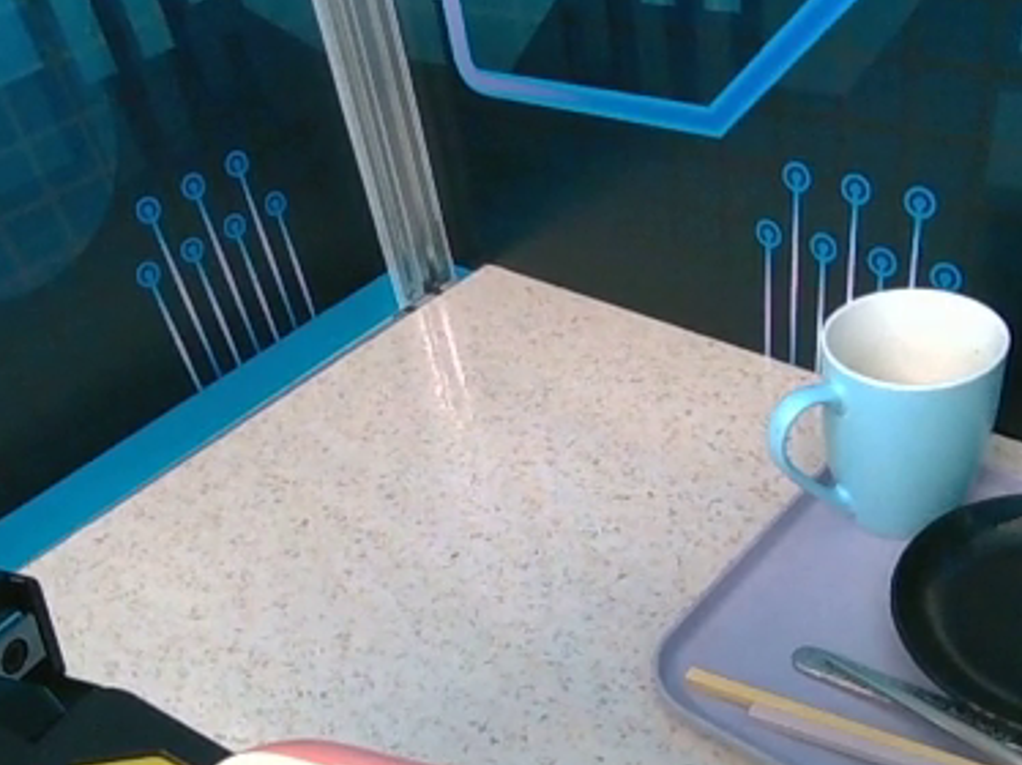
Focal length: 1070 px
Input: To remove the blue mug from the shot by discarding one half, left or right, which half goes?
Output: right
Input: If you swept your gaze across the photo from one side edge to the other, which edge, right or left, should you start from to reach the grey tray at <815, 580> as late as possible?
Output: left
